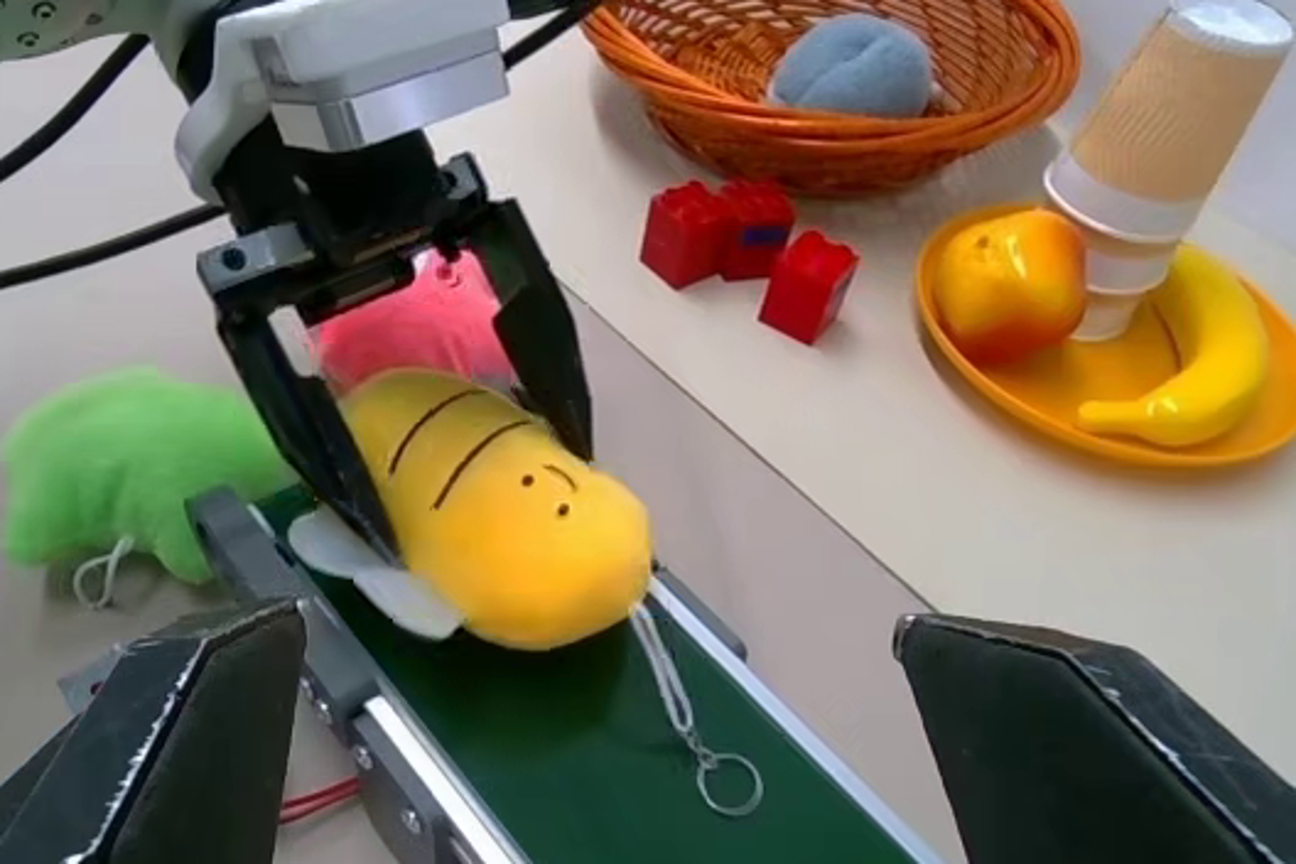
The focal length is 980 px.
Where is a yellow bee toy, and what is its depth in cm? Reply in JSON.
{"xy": [494, 514], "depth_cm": 25.5}
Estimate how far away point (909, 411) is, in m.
0.455
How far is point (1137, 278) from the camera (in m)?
0.457
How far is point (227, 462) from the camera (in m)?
0.338
